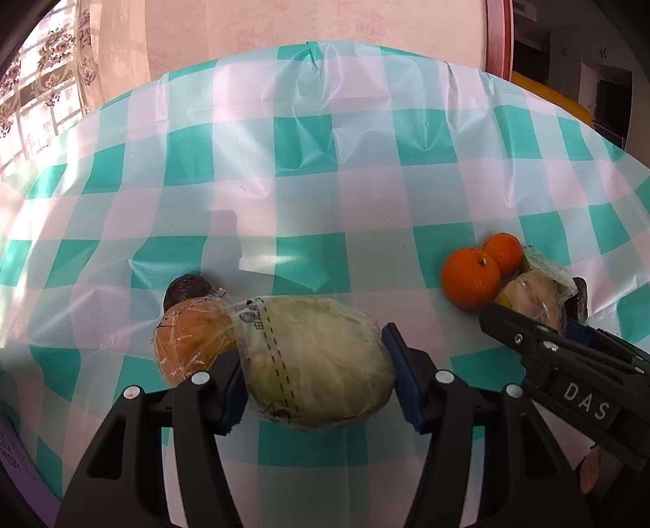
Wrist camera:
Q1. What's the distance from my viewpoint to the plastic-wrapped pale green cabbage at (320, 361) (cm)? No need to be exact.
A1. 8 centimetres

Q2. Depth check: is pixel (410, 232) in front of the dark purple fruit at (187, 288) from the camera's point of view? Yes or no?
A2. No

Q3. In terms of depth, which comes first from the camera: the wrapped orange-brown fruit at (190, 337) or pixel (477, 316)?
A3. The wrapped orange-brown fruit at (190, 337)

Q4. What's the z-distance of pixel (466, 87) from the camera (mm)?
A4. 168 millimetres

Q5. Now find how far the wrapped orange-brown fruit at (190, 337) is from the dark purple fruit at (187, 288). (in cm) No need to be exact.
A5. 5 centimetres

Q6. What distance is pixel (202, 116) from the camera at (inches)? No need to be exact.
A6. 7 inches

